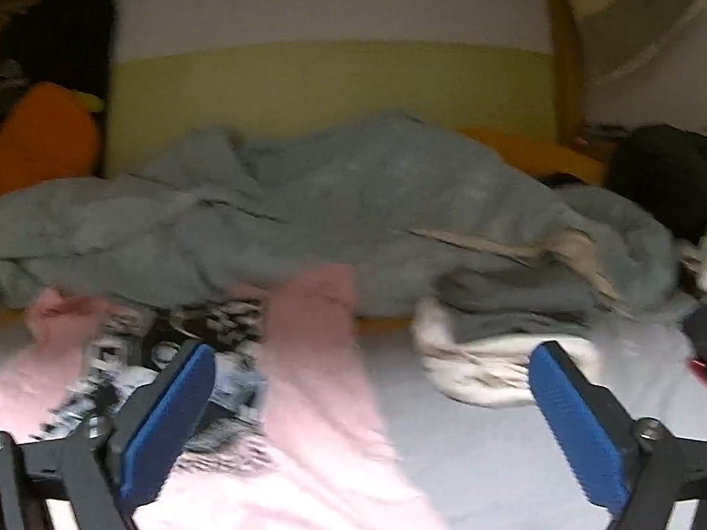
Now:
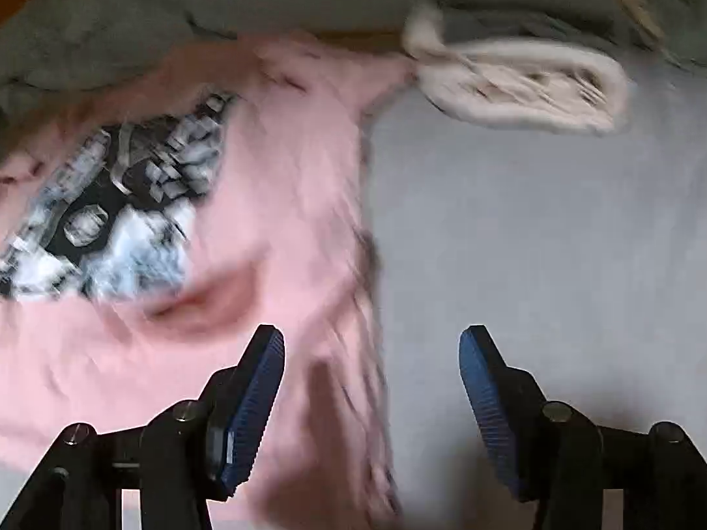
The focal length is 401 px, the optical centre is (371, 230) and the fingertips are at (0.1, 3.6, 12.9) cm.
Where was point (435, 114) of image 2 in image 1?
[447, 401]
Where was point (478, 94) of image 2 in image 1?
[481, 383]
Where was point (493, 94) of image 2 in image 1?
[494, 382]
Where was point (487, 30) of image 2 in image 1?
[487, 331]
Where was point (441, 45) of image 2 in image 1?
[450, 344]
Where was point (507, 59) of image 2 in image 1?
[503, 353]
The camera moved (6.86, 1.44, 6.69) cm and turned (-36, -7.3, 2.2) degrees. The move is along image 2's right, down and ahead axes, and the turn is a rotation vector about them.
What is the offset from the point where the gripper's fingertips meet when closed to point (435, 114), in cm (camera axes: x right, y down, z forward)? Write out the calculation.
Match in image 1: (447, 401)
Lens distortion: significant, but it mostly cancels in the depth
With the camera's turn undone = (447, 401) rotated by (36, 7.3, -2.2) degrees = (499, 135)
Parallax in x = 499 - 435 = 64 px
Pixels from centre = 499 - 371 = 128 px
Depth = (focal length * move right - pixels from centre * move ahead) / parallax = (401 * 6.86 - 128 * 6.69) / 64 = (2750.86 - 856.32) / 64 = 1894.54 / 64 = 29.6 cm
Right of the camera: about 4.9 cm
Down from the camera: about -8.9 cm
Offset = (right, down, depth) - fingertips = (4.9, -8.9, 29.6) - (0.1, 3.6, 12.9) = (4.8, -12.5, 16.7) cm
Between the fingers? no
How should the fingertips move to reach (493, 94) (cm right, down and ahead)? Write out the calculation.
Match in image 1: (494, 382)
Lens distortion: significant, but it mostly cancels in the depth
With the camera's turn undone = (494, 382) rotated by (36, 7.3, -2.2) degrees = (550, 115)
Parallax in x = 550 - 493 = 57 px
Pixels from centre = 550 - 371 = 179 px
Depth = (focal length * move right - pixels from centre * move ahead) / parallax = (401 * 6.86 - 179 * 6.69) / 57 = (2750.86 - 1197.51) / 57 = 1553.35 / 57 = 27.3 cm
Right of the camera: about 8.9 cm
Down from the camera: about -10.0 cm
Offset = (right, down, depth) - fingertips = (8.9, -10.0, 27.3) - (0.1, 3.6, 12.9) = (8.8, -13.6, 14.4) cm
Between the fingers? no
